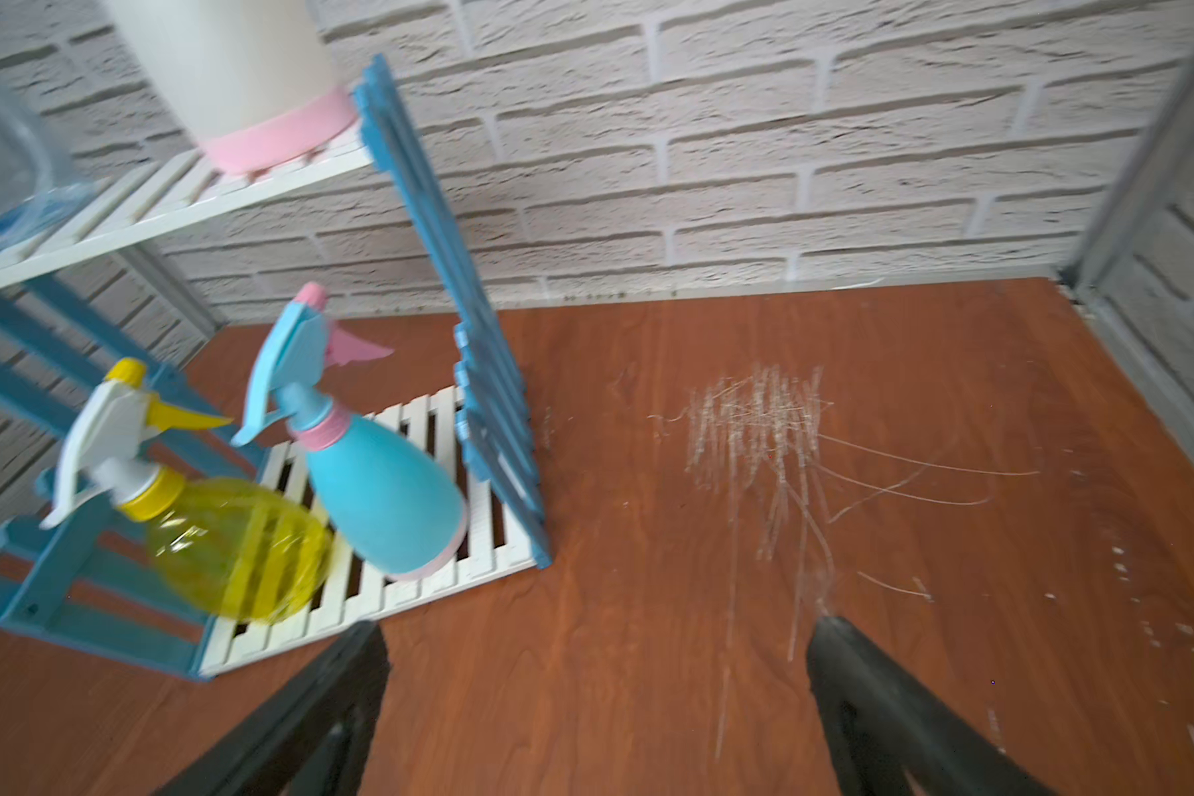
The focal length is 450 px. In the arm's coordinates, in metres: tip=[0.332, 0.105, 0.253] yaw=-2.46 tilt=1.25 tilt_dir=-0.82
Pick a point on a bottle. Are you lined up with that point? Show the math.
Bottle: at (391, 499)
Spot straight below the gripper: (689, 789)
Error right in the picture: about -0.183 m
Error up in the picture: about 0.141 m
Picture right, in the arm's axes = (cos(yaw), sin(yaw)) = (cos(-2.46), sin(-2.46)) = (-0.777, -0.630)
Picture up, in the arm's axes = (-sin(yaw), cos(yaw)) = (0.630, -0.777)
Move = error right * picture right + error up * picture up = -0.183 * (-0.777, -0.630) + 0.141 * (0.630, -0.777) = (0.231, 0.006) m
New position = tip + move = (0.332, 0.105) + (0.231, 0.006) = (0.563, 0.111) m
Length of the move = sqrt(0.231^2 + 0.006^2) = 0.231 m
Lined up (within 0.02 m)? 0.231 >= 0.02, so no
